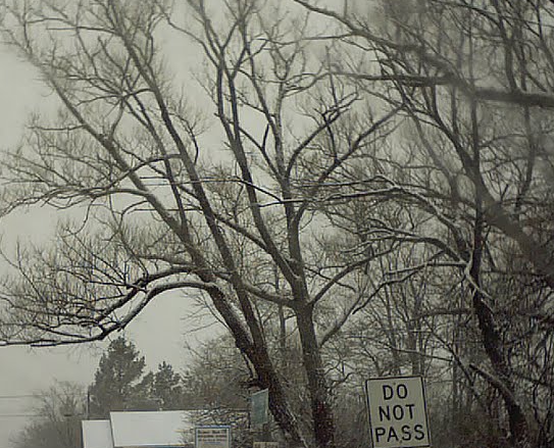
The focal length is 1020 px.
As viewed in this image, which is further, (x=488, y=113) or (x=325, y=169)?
(x=325, y=169)

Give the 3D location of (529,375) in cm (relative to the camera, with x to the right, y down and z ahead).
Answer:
(329, 198, 1356)

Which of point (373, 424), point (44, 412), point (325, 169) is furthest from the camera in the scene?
point (44, 412)

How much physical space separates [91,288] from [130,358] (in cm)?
1531

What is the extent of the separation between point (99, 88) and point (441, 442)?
1018cm

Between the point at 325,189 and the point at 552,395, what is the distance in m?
4.63

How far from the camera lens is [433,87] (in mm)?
14009

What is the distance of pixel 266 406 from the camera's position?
16.7 m

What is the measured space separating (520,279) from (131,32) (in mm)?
10378

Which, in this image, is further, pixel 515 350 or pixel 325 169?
pixel 325 169

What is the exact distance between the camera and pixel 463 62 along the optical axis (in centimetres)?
1337

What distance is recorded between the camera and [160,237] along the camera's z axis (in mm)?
20574

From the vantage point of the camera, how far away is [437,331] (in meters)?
15.3

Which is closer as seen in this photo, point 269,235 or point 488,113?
point 488,113

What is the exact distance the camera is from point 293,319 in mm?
24672

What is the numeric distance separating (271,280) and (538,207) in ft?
33.0

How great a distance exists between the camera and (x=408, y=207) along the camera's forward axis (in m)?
15.1

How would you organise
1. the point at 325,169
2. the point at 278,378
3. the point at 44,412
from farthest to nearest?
the point at 44,412, the point at 278,378, the point at 325,169

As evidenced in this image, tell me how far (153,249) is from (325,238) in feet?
11.5

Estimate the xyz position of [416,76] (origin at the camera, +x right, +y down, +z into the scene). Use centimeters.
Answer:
(174, -184, 1308)

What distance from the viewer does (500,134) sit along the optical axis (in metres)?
13.3

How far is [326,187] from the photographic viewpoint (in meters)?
14.2

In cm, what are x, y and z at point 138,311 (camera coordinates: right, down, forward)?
(-259, 164, 1897)
